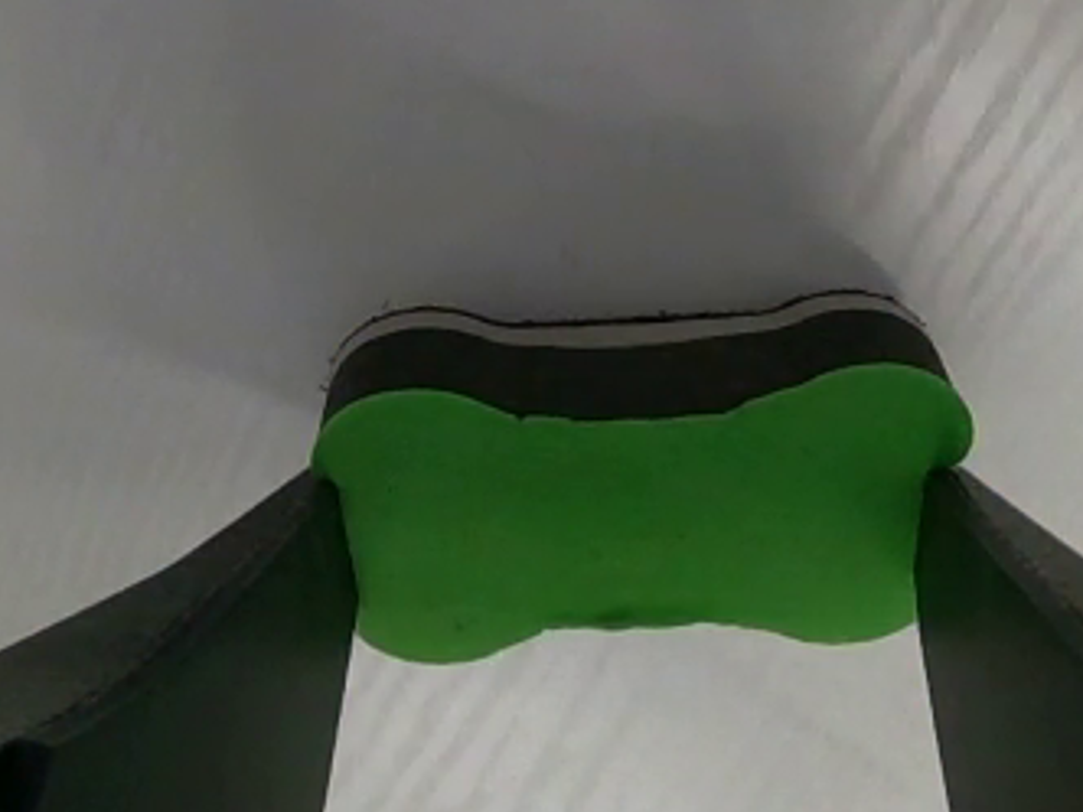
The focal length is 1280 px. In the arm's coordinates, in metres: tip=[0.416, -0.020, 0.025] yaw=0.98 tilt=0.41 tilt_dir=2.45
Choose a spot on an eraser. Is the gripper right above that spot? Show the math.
Eraser: pixel (640, 513)
Where the gripper would land: (639, 490)
Error right in the image ~ 0.000 m
Error up in the image ~ 0.001 m
Image right, in the arm's axes = (cos(yaw), sin(yaw)) = (cos(0.98), sin(0.98)) = (0.557, 0.830)
Image up, in the arm's axes = (-sin(yaw), cos(yaw)) = (-0.830, 0.557)
Move = error right * image right + error up * image up = 0.000 * (0.557, 0.830) + 0.001 * (-0.830, 0.557) = (-0.001, 0.001) m
New position = tip + move = (0.416, -0.020) + (-0.001, 0.001) = (0.415, -0.019) m
Distance to move = sqrt((-0.001)**2 + 0.001**2) = 0.001 m
Lined up (within 0.02 m)? 0.001 < 0.02, so yes
